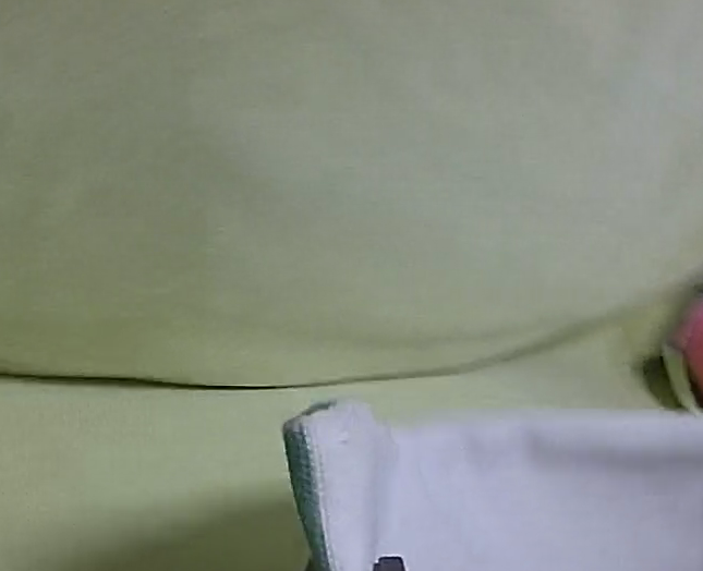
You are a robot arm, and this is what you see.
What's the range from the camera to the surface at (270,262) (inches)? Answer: 14.3 inches
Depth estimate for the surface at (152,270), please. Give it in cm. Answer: 33.0 centimeters
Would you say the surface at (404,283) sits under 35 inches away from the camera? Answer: yes
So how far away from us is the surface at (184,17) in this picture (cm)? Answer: 29.5 centimeters
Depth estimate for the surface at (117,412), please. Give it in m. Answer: 0.311 meters
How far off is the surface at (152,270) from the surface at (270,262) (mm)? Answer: 56 millimeters
